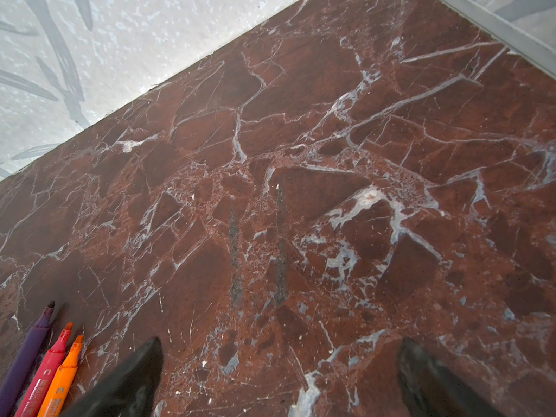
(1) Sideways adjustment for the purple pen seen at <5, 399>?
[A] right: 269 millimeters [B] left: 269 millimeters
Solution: [B]
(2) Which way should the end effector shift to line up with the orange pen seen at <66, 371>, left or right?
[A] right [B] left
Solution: [B]
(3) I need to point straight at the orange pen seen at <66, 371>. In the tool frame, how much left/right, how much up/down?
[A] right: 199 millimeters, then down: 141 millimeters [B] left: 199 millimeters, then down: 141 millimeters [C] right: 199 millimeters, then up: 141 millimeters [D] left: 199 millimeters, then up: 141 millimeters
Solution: [B]
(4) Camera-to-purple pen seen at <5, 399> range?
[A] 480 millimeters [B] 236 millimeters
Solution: [B]
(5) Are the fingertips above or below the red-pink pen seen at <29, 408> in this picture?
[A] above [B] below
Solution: [A]
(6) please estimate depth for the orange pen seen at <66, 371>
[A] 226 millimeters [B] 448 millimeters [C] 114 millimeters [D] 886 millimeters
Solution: [A]
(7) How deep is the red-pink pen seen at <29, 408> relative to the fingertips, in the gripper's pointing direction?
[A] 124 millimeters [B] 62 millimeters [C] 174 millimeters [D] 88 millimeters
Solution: [B]
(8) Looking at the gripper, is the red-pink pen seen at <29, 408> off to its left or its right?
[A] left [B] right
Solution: [A]
